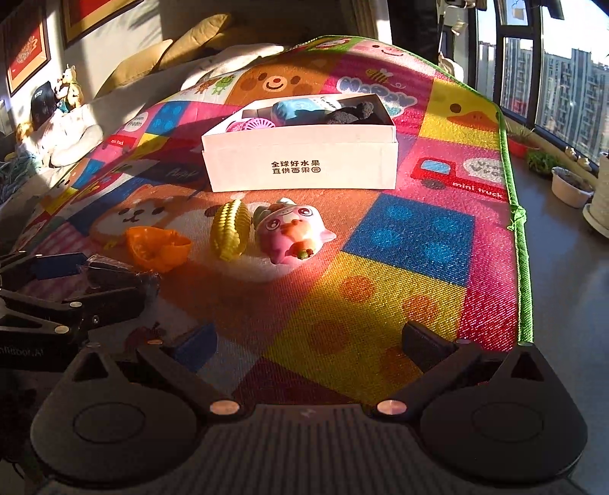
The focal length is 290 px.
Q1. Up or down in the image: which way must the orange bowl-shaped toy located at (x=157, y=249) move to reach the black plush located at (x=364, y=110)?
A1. up

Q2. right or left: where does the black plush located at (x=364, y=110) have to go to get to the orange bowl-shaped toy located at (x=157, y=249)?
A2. left

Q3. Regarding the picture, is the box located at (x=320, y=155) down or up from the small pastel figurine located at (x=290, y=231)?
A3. up

